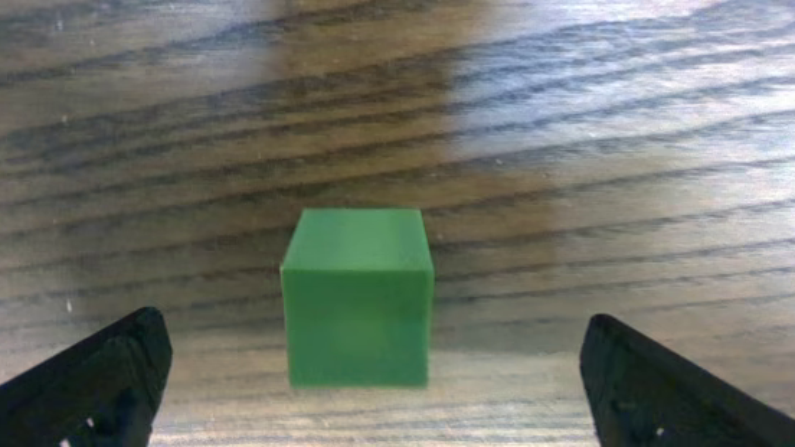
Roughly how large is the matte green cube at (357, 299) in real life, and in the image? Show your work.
True size ≈ 3.5 cm
Edge pixels: (357, 209), (357, 384)
Size in pixels = 384 - 209 = 175 px
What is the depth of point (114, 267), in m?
0.109
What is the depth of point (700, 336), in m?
0.116
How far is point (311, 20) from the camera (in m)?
0.091
